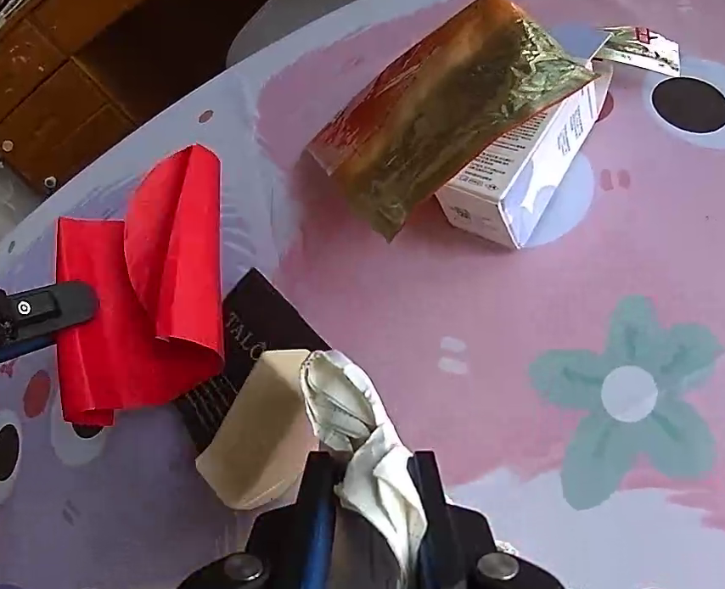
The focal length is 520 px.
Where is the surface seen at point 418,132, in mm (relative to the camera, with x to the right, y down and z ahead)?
(22, -65, 203)

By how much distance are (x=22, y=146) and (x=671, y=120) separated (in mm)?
1533

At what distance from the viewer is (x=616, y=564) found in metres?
0.144

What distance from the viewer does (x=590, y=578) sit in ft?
0.476

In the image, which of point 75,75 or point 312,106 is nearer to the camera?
point 312,106

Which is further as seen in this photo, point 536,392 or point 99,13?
point 99,13

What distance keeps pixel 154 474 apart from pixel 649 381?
0.224m

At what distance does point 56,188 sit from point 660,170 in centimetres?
159.3

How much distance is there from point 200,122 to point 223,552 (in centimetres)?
29.5

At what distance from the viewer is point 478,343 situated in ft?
0.662

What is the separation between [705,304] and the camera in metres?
0.171

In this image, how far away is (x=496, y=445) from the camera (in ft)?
0.591

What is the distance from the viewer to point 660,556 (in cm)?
13.9

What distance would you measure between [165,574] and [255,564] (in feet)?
0.573

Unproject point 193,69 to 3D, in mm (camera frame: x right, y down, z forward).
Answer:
(-444, -596, 1238)

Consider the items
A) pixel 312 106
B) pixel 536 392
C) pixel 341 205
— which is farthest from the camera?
pixel 312 106

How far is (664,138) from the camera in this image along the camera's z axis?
211 millimetres

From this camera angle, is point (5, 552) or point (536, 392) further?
point (5, 552)

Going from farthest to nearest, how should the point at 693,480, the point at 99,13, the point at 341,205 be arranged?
the point at 99,13
the point at 341,205
the point at 693,480

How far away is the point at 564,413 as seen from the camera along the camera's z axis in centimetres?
17.6

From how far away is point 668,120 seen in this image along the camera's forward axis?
21.5 centimetres

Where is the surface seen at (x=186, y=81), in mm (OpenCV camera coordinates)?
(-469, -572, 1264)

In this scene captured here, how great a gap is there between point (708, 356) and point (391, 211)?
5.27 inches
